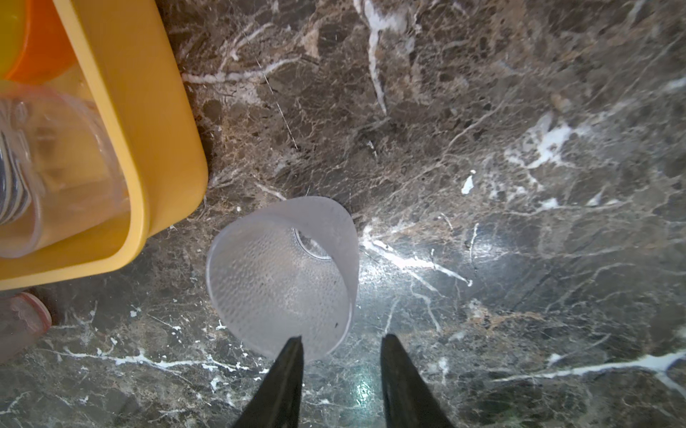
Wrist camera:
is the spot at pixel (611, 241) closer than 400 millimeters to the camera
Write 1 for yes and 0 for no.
1

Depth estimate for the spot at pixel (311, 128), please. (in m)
Roughly 0.165 meters from the viewpoint.

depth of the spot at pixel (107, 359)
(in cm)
The spot at pixel (107, 359) sits about 30.1 centimeters away.

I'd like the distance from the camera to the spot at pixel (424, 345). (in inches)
Estimated at 7.7 inches.

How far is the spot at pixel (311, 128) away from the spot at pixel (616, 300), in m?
About 0.226 meters apart.

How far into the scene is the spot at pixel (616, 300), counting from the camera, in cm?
Roughly 15.5 centimeters.

